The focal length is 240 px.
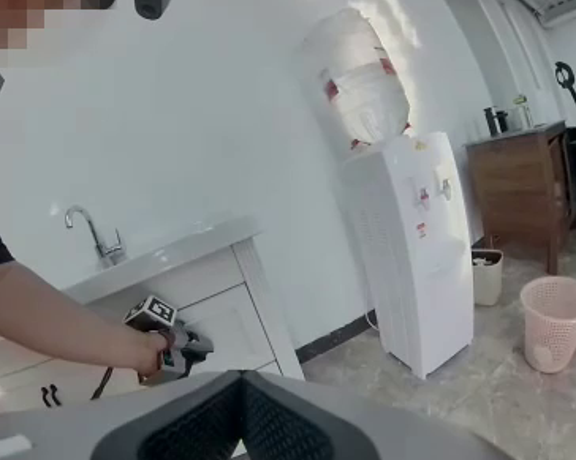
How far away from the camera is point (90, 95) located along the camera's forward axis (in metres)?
0.740

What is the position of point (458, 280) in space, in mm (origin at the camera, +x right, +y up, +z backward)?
(621, -167, -786)

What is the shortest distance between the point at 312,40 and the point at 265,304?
2.905 feet

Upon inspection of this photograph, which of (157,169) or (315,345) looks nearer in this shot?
(157,169)

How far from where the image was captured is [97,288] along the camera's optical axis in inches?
14.73

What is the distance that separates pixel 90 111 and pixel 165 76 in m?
0.345

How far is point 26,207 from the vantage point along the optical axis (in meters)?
0.649

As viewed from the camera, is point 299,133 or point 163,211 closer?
point 163,211

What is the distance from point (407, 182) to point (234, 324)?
625 millimetres

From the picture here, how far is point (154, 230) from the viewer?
0.850 metres

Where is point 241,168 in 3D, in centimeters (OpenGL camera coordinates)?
(-18.8, 25.7, -96.5)

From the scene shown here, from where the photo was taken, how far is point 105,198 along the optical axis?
2.559ft

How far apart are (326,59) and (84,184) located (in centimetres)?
101.8

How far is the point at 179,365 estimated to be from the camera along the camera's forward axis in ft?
1.131

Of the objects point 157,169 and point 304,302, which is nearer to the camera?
point 157,169

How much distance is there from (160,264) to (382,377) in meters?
0.960

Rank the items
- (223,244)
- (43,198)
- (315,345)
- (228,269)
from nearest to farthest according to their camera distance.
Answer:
(223,244), (228,269), (43,198), (315,345)

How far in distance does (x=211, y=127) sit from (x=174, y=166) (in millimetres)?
223

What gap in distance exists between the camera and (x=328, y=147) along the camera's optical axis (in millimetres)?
1097

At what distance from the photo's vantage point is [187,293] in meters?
0.478

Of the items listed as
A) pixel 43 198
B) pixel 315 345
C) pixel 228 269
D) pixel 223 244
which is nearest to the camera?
pixel 223 244

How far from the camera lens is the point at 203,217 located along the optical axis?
3.008 ft

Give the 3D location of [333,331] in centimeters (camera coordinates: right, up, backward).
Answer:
(23.6, -50.0, -113.7)
